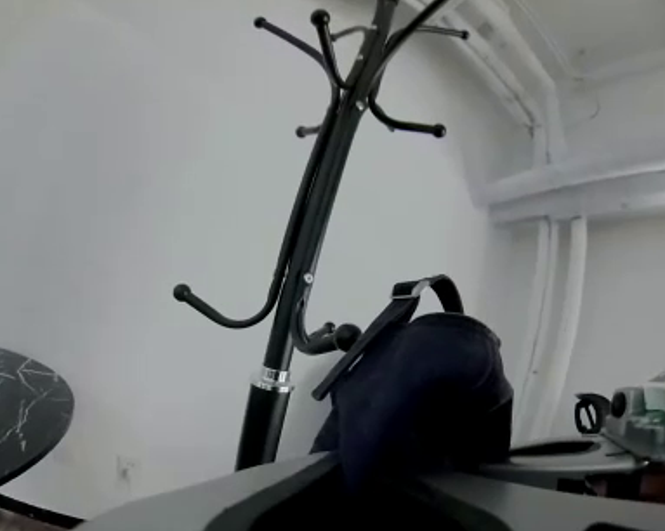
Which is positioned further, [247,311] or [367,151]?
[367,151]

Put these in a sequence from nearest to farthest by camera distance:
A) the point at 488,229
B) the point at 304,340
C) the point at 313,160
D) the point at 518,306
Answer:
the point at 304,340 < the point at 313,160 < the point at 518,306 < the point at 488,229

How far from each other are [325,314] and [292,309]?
0.729 metres

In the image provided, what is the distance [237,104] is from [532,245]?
5.616 feet

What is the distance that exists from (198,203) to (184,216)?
0.200ft

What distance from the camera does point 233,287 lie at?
86.6cm

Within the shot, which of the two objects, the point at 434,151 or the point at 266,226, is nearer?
the point at 266,226

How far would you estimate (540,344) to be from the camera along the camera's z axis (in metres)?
1.071

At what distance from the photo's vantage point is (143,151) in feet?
2.576

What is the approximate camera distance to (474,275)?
141.6 cm

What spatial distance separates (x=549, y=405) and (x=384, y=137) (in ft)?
4.955

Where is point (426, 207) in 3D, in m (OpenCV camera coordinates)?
(0.461, -0.301, 1.280)

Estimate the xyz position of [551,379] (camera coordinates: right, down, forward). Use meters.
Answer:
(1.070, 0.503, 0.949)

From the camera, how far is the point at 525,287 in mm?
1339

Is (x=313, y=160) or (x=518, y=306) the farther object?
(x=518, y=306)

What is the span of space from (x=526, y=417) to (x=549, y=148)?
1.480m

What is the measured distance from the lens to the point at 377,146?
1187mm

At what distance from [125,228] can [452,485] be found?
3.275 feet

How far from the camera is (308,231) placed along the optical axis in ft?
1.002

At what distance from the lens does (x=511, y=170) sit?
171.4cm

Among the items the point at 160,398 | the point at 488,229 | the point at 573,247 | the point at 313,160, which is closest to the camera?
the point at 313,160

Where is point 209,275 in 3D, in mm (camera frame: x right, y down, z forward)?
(-408, 21, 837)

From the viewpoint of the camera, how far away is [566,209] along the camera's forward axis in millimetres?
1128
